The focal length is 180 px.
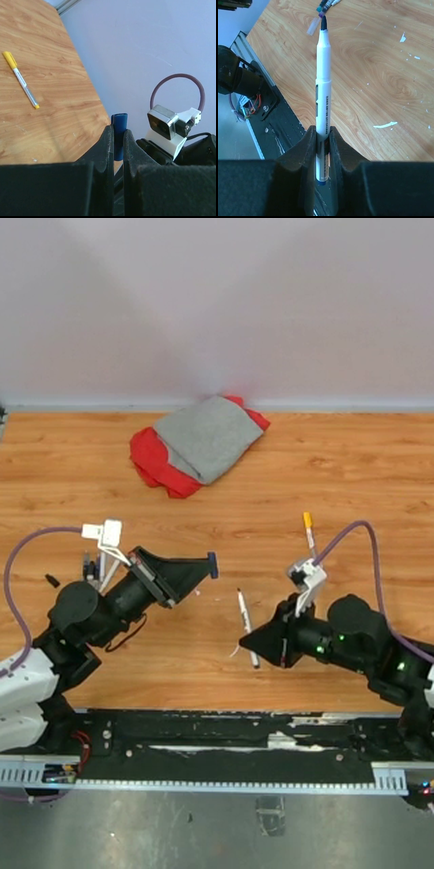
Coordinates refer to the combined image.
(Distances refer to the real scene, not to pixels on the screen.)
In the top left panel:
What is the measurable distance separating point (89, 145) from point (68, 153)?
0.109m

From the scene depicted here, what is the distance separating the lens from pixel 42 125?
0.411 meters

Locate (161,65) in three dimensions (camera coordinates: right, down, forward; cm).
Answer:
(22.1, -17.7, 72.8)

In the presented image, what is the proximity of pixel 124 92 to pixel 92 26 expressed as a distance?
13.11 inches

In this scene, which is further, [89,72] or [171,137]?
[89,72]

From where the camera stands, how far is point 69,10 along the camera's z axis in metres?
0.841

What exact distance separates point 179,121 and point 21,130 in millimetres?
291

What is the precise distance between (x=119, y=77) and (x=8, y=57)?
0.474m

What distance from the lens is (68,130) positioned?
19.01 inches

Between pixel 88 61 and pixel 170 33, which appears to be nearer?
pixel 170 33

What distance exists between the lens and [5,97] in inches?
14.16

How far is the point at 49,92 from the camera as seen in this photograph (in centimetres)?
48.7

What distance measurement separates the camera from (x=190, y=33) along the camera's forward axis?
67.7 centimetres

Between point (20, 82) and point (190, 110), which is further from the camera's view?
point (20, 82)

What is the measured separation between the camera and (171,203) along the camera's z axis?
0.096 ft

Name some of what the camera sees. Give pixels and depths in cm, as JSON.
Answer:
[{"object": "cap", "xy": [118, 130], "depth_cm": 13.5}]

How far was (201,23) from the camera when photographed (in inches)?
25.99

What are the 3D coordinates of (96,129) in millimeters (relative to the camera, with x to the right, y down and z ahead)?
(-38, 76, 628)
